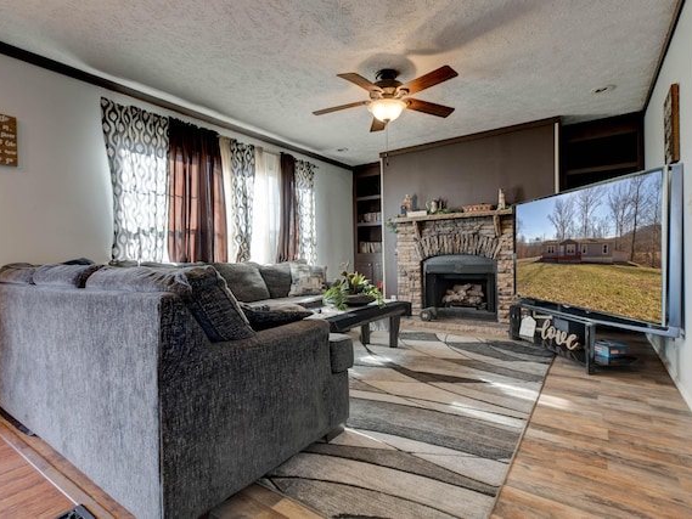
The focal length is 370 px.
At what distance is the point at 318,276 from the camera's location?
461cm

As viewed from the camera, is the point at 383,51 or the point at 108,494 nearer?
the point at 108,494

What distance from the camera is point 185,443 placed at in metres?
1.19

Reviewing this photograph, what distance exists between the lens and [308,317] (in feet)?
6.36

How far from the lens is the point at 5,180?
262 centimetres

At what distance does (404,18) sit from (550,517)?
108 inches

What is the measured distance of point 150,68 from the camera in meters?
2.99

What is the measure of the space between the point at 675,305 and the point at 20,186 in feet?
14.7

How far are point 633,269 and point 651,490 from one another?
5.12 feet

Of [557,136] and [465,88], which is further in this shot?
[557,136]

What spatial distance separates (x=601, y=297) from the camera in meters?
2.86

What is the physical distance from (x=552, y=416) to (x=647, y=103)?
11.9 feet

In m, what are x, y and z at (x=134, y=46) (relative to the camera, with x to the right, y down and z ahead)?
(-1.53, -1.54, 2.67)

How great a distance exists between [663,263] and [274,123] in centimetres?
378

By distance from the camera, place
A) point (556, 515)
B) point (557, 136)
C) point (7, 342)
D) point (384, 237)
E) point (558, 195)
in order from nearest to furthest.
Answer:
point (556, 515), point (7, 342), point (558, 195), point (557, 136), point (384, 237)

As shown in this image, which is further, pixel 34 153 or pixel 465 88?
pixel 465 88

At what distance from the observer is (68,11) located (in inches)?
89.4

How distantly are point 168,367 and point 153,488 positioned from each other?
38 centimetres

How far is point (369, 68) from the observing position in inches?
122

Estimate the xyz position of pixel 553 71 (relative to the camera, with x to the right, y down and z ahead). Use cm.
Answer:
(179, -162, 326)

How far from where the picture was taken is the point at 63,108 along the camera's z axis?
2.94m

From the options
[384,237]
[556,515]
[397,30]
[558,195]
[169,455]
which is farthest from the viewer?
[384,237]

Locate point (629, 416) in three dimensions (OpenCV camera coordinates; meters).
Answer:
(1.62, 0.90, 2.17)
